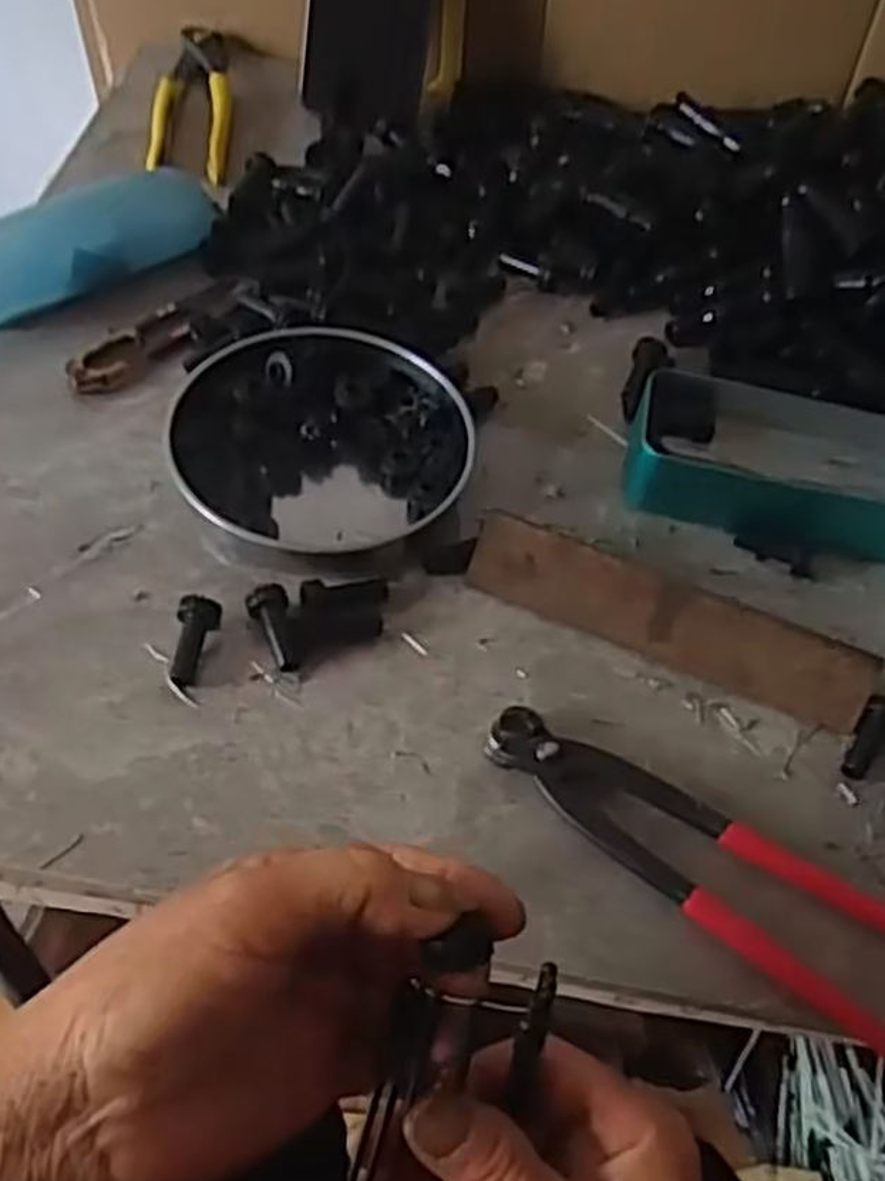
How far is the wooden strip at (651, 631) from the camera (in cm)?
44.7
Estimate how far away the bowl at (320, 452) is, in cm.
48.4
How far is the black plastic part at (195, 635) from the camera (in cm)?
42.5
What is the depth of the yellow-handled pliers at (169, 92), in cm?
64.4
